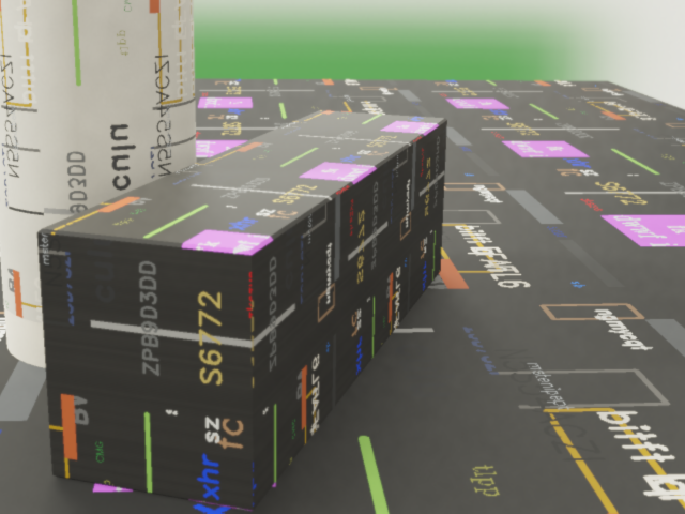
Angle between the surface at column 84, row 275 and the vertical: 0 deg
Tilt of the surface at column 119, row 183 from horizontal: 90 deg
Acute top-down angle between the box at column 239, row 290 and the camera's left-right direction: 73 deg
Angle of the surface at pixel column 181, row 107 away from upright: 0 deg
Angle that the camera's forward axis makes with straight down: 74 deg
